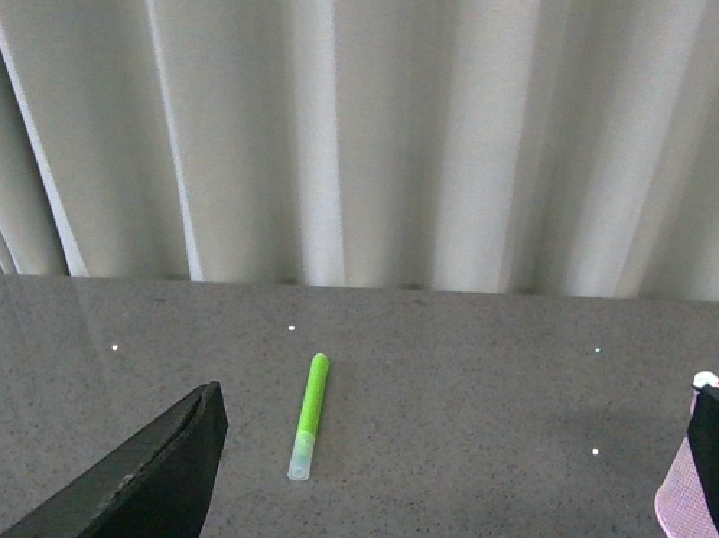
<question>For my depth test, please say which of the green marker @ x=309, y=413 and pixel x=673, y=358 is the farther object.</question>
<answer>pixel x=673, y=358</answer>
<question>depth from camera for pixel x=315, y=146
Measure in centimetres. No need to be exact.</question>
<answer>58 cm</answer>
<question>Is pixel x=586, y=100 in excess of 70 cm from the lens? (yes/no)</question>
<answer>no</answer>
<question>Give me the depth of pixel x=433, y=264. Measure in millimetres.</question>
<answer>669 mm</answer>
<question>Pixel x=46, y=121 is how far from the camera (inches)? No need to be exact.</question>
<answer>22 in</answer>
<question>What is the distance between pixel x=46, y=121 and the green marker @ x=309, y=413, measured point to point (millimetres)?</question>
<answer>373 mm</answer>
